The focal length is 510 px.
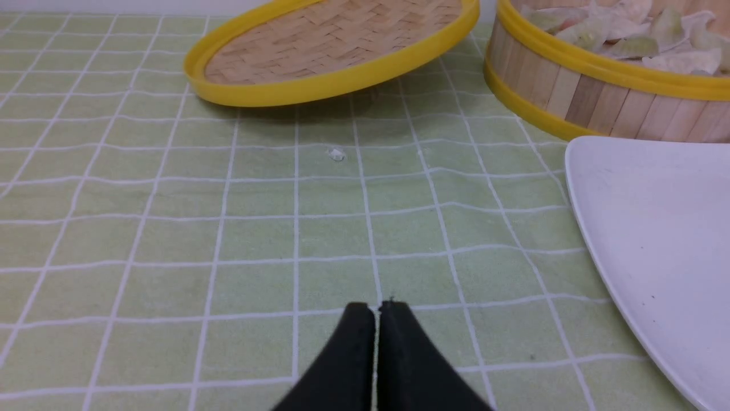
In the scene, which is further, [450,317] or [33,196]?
[33,196]

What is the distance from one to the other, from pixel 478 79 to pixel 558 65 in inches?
3.93

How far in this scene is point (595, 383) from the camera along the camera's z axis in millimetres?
263

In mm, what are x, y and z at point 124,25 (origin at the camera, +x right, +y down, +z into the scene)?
(-258, -198, 549)

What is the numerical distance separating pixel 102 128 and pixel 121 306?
0.185 meters

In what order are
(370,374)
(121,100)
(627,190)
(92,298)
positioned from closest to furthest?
(370,374) < (92,298) < (627,190) < (121,100)

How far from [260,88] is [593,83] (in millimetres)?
251

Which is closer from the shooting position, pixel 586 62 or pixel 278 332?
pixel 278 332

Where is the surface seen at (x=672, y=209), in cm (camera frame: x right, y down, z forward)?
(21.3, -0.2, 36.0)

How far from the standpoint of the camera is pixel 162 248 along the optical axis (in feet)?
1.037

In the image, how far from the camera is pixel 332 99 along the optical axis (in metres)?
0.459

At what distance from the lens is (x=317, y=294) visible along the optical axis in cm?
29.6

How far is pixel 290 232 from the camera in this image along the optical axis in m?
0.332

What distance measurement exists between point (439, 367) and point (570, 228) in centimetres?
29.1

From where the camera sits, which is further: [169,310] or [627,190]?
[627,190]

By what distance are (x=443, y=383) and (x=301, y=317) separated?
21.1 cm

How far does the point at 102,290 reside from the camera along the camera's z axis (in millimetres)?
290

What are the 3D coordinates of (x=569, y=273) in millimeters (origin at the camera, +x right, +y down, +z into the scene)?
(124, 38, 317)

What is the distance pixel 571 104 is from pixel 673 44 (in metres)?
0.172

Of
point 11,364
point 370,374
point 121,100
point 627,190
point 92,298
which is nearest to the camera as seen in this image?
point 370,374

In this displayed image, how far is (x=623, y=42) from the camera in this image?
484 mm

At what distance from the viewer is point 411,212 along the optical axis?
1.152ft

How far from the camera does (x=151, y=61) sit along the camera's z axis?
49.1cm
